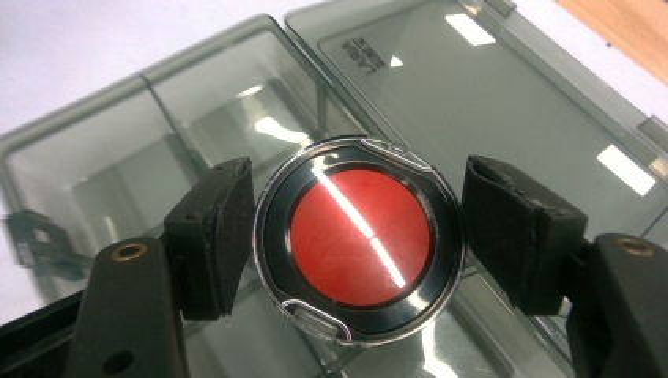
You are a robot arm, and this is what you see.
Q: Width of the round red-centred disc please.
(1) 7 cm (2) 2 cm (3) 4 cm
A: 3
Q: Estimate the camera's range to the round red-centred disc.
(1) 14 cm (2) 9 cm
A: 2
